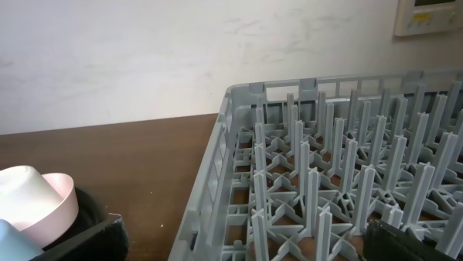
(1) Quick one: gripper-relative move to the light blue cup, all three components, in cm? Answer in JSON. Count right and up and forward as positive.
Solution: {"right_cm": -21.0, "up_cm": -11.8, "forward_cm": 9.5}
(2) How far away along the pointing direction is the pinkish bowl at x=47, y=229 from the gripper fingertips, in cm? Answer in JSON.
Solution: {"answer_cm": 14.7}
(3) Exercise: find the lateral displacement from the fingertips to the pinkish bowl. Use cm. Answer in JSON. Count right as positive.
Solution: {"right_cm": -23.2}
